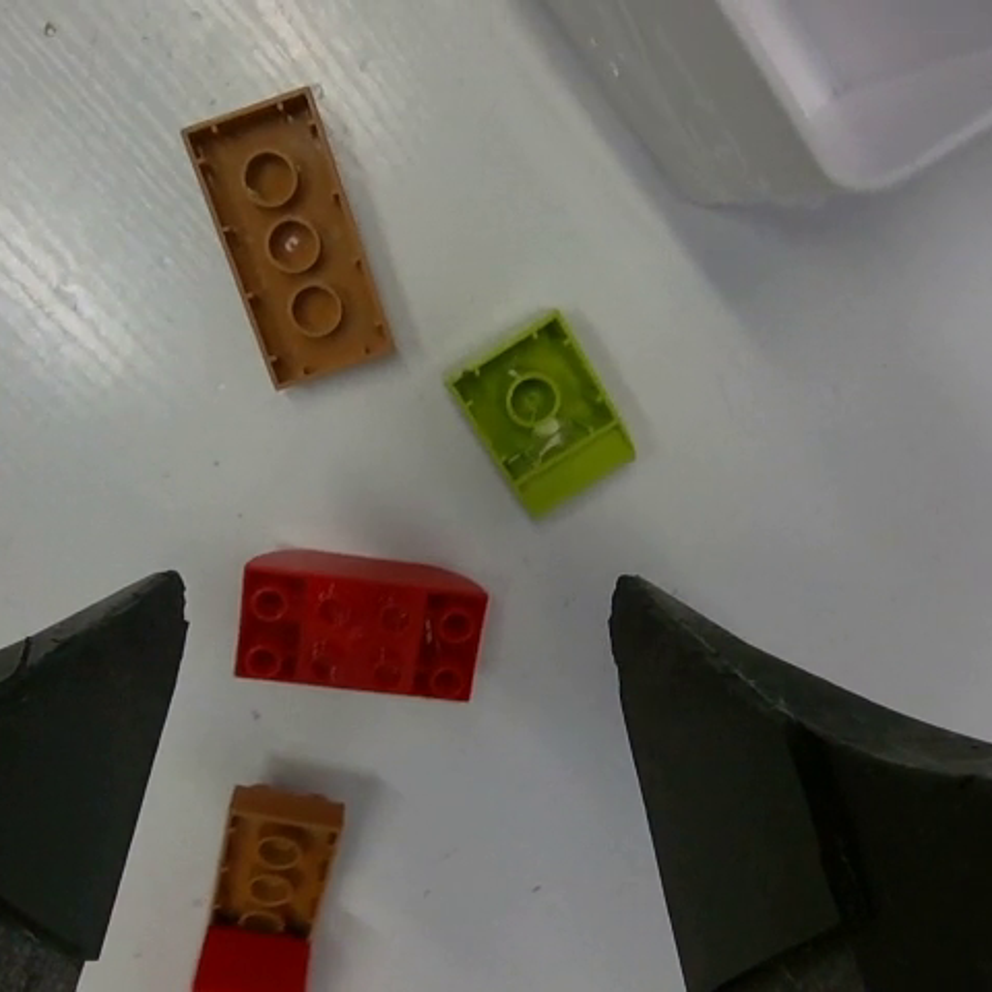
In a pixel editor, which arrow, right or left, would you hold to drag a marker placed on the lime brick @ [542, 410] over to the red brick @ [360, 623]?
Left

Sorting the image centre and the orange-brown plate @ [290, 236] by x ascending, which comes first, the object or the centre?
The object

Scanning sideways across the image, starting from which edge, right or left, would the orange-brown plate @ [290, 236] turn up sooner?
Left

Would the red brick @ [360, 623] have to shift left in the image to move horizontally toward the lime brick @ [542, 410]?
No

